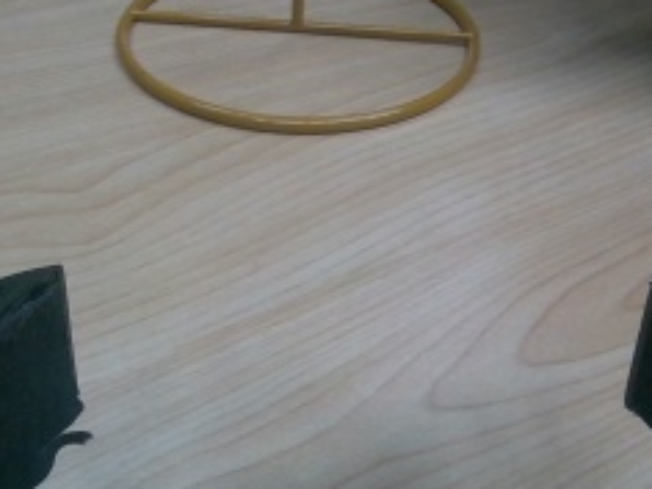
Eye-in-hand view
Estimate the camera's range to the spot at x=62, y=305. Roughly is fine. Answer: 9 centimetres
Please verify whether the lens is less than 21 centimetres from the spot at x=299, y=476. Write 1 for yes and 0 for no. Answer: 1
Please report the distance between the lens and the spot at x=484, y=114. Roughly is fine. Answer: 24 centimetres
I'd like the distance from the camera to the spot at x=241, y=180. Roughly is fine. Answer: 20 centimetres
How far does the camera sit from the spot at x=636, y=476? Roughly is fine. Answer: 13 centimetres
